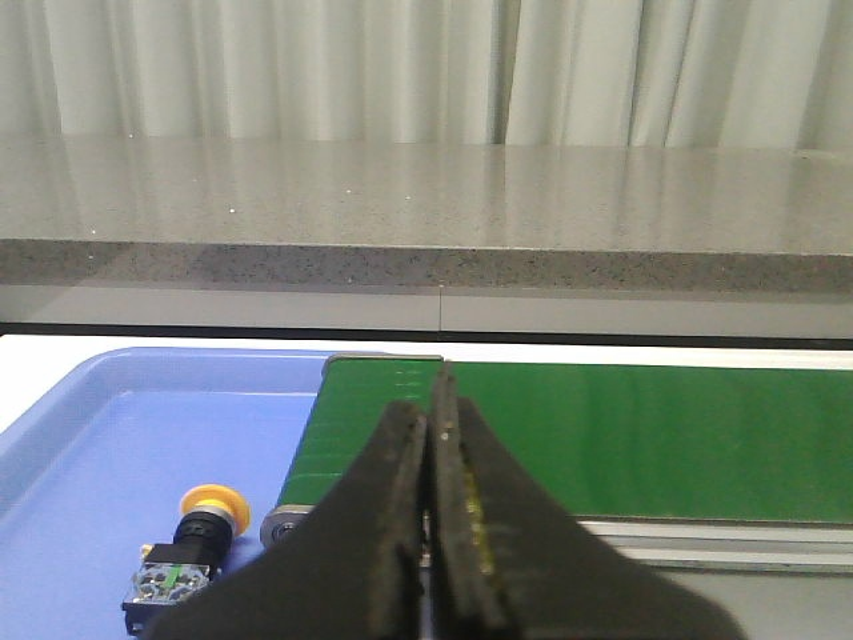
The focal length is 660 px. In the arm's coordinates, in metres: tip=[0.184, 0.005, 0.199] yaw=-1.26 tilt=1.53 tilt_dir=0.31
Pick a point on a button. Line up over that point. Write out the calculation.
Button: at (188, 548)
Spot straight below the gripper: below the picture
Error right in the picture: about -0.111 m
Error up in the picture: about 0.164 m
Picture right, in the arm's axes = (cos(yaw), sin(yaw)) = (cos(-1.26), sin(-1.26)) = (0.306, -0.952)
Picture up, in the arm's axes = (-sin(yaw), cos(yaw)) = (0.952, 0.306)
Move = error right * picture right + error up * picture up = -0.111 * (0.306, -0.952) + 0.164 * (0.952, 0.306) = (0.122, 0.156) m
Target = tip + move = (0.184, 0.005) + (0.122, 0.156) = (0.306, 0.161) m
Length of the move = sqrt(0.122^2 + 0.156^2) = 0.198 m
Lined up already (within 0.02 m)? 0.198 >= 0.02, so no
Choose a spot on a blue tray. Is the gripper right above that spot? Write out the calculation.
Blue tray: at (81, 466)
Spot straight below the gripper: below the picture
Error right in the picture: about -0.212 m
Error up in the picture: about 0.258 m
Picture right, in the arm's axes = (cos(yaw), sin(yaw)) = (cos(-1.26), sin(-1.26)) = (0.306, -0.952)
Picture up, in the arm's axes = (-sin(yaw), cos(yaw)) = (0.952, 0.306)
Move = error right * picture right + error up * picture up = -0.212 * (0.306, -0.952) + 0.258 * (0.952, 0.306) = (0.181, 0.281) m
Target = tip + move = (0.184, 0.005) + (0.181, 0.281) = (0.365, 0.286) m
Length of the move = sqrt(0.181^2 + 0.281^2) = 0.334 m
Lined up (within 0.02 m)? 0.334 >= 0.02, so no
